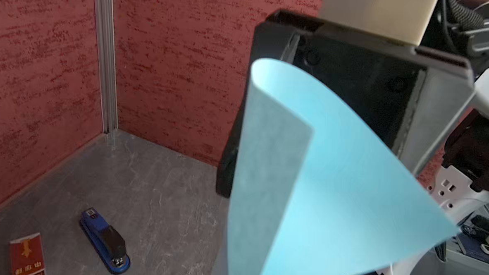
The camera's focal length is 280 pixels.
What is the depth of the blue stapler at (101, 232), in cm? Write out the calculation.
Actual span: about 15.1 cm
Edge pixels: (86, 209), (126, 270)
Span in the image = sqrt((126 - 86)^2 + (270 - 209)^2) = 73 px
Depth = focal length * actual span / span in the image = 280 * 15.1 / 73 = 57.9 cm
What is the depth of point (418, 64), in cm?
11.8
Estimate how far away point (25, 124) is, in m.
0.640
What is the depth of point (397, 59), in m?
0.122
